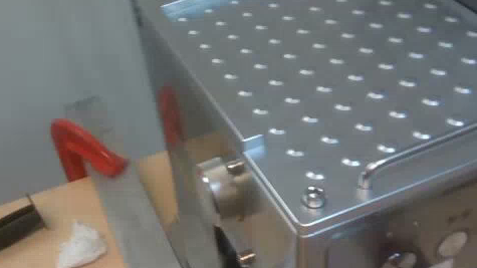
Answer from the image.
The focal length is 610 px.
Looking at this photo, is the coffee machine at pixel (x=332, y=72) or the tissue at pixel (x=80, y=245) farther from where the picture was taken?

The tissue.

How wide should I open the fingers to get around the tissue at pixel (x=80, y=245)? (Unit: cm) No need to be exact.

Around 5 centimeters.

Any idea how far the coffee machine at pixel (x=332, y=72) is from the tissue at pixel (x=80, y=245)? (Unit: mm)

Around 414 millimeters.

